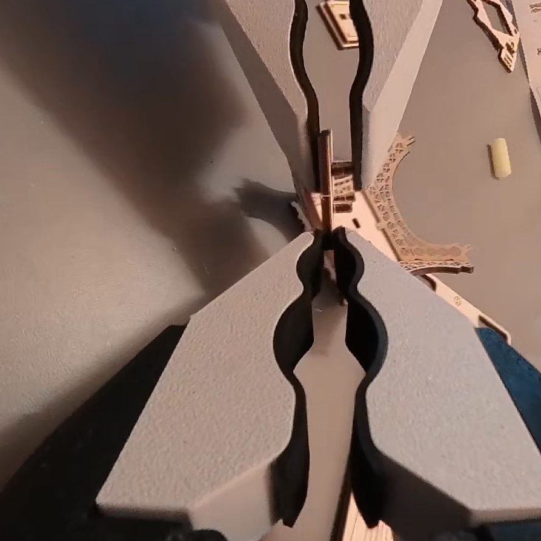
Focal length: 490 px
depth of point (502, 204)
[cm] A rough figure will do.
30 cm.
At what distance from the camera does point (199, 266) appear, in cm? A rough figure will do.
17 cm.
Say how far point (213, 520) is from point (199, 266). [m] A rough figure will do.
That's roughly 0.11 m.
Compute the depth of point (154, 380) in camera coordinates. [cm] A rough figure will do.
Close to 9 cm.
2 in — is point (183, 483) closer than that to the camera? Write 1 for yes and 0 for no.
0
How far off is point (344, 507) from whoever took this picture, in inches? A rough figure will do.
Point (344, 507) sits about 7 in away.
